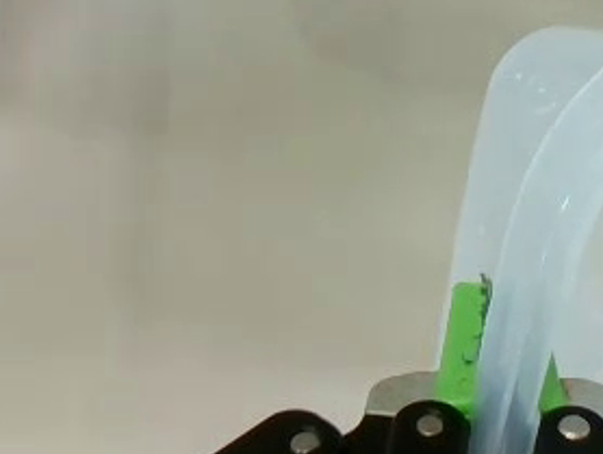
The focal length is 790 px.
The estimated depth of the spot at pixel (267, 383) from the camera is 0.41 meters.
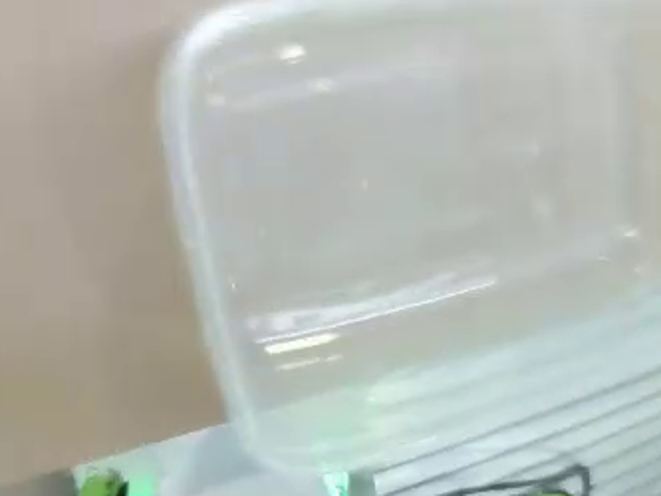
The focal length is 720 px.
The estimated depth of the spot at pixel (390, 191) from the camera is 0.40 meters.
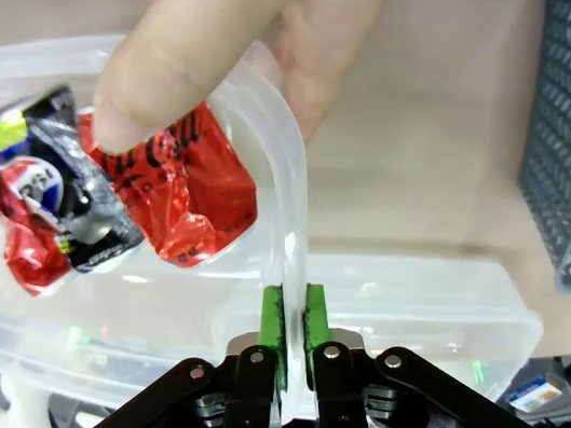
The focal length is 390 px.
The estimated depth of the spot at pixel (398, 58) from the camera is 0.28 meters.
